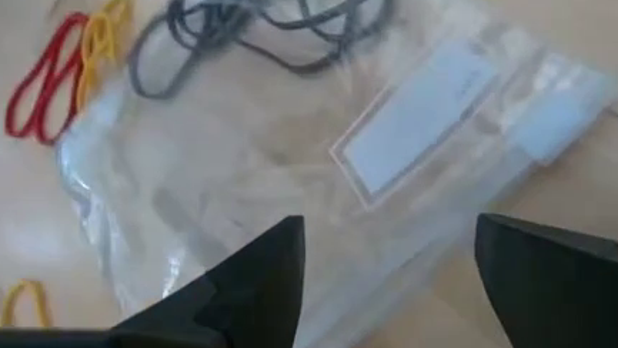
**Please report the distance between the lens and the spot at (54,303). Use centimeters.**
21.9

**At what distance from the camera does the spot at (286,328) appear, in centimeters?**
9.1

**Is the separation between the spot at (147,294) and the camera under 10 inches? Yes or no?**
Yes.

